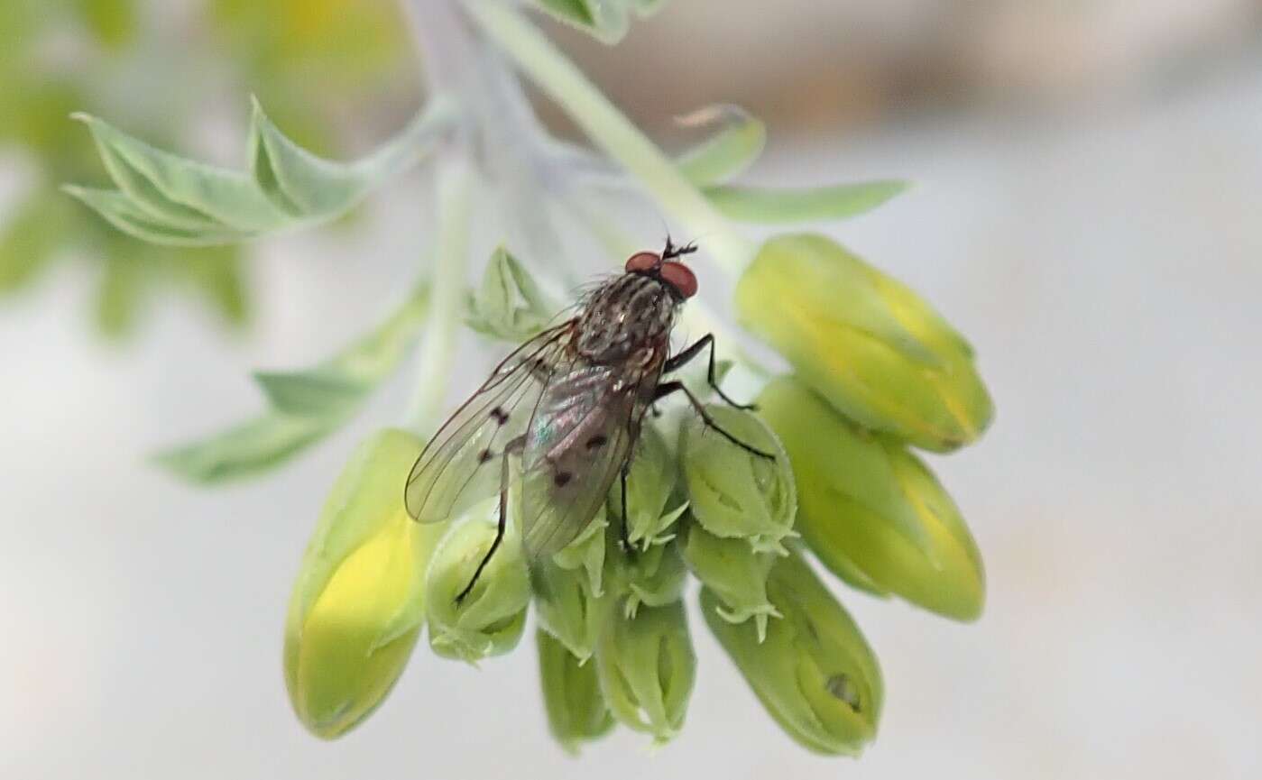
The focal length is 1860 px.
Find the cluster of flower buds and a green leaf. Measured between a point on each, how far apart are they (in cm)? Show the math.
Cluster of flower buds: pixel (679, 533), depth ≈ 5.0 cm
Green leaf: pixel (234, 193), depth ≈ 5.3 cm
Offset across the image ≈ 1.6 cm
Depth offset = 5.3 − 5.0 = 0.3 cm
Total distance = √(offset across the image² + depth offset²) = √(1.6² + 0.3²) = 1.6 cm
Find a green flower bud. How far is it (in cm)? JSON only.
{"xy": [357, 591], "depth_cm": 5.0}
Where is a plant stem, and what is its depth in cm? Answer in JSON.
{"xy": [443, 296], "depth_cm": 5.7}
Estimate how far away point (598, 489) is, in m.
0.049
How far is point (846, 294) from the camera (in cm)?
5.2
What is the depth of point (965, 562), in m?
0.051
